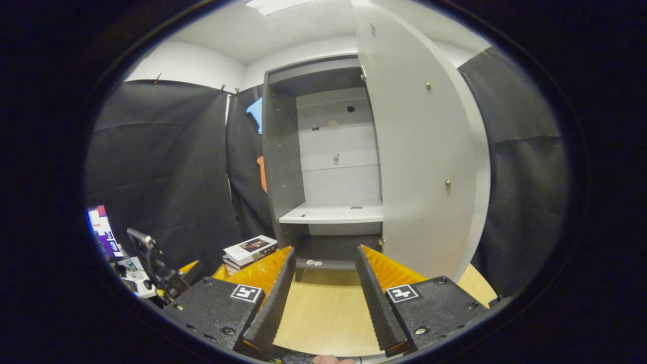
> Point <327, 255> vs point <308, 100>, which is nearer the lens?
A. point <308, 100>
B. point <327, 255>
B.
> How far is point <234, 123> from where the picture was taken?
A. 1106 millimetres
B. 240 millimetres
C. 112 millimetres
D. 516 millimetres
A.
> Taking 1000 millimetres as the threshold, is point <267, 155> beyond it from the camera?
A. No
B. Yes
A.
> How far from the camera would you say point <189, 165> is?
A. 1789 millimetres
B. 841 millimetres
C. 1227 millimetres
B.
